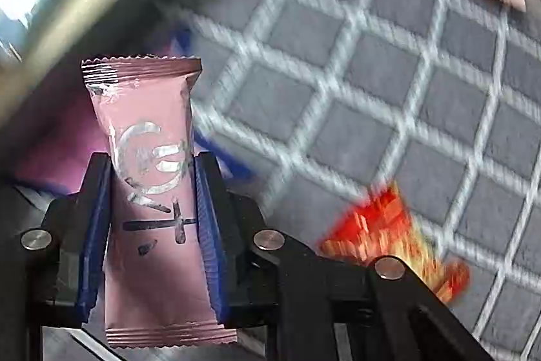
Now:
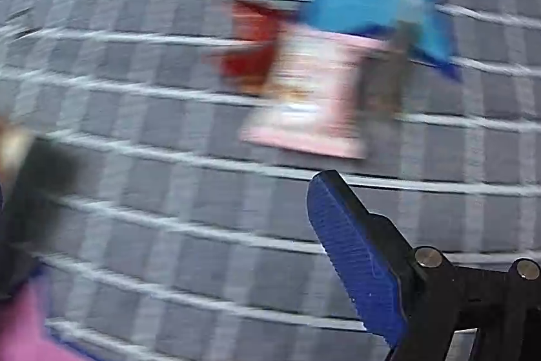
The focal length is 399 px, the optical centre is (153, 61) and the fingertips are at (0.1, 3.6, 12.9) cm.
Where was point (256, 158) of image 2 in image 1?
out of view
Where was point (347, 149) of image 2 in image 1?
out of view
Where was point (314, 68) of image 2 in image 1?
out of view
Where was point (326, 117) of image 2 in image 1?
out of view
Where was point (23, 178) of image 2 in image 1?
out of view
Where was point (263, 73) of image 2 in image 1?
out of view
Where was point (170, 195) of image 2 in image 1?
out of view
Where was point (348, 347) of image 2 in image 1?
[499, 204]
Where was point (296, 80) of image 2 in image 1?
out of view
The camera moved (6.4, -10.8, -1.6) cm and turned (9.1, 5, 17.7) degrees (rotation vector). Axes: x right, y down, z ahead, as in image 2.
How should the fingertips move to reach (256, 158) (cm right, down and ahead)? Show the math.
Same point in image 1: out of view, so can't triangulate
Depth by eye ≈ 20.9 cm
Right of the camera ≈ 5.6 cm
Down from the camera ≈ 5.3 cm
Offset = (right, down, depth) - fingertips = (5.6, 5.3, 20.9) - (0.1, 3.6, 12.9) = (5.5, 1.7, 8.0) cm
Between the fingers? no
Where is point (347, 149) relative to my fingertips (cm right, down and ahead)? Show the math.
Same point in image 1: out of view, so can't triangulate
Depth by eye ≈ 18.0 cm
Right of the camera ≈ 9.7 cm
Down from the camera ≈ 4.4 cm
Offset = (right, down, depth) - fingertips = (9.7, 4.4, 18.0) - (0.1, 3.6, 12.9) = (9.6, 0.8, 5.1) cm
Between the fingers? no
